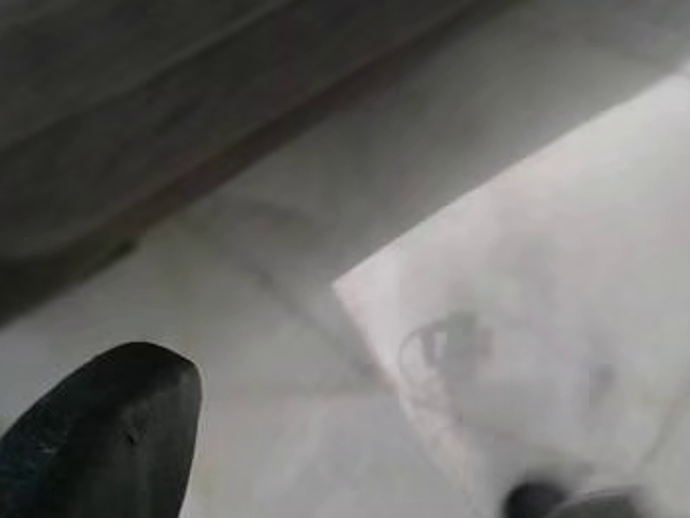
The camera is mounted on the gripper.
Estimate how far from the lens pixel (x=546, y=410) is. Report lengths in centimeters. 62.1 centimeters
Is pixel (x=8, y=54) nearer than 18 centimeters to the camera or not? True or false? false
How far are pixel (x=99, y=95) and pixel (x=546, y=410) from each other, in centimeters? 44.3 centimeters
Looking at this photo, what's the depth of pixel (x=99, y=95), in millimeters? 297 millimeters
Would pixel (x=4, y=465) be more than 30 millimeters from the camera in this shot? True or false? true
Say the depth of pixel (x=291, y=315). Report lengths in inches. 25.9 inches
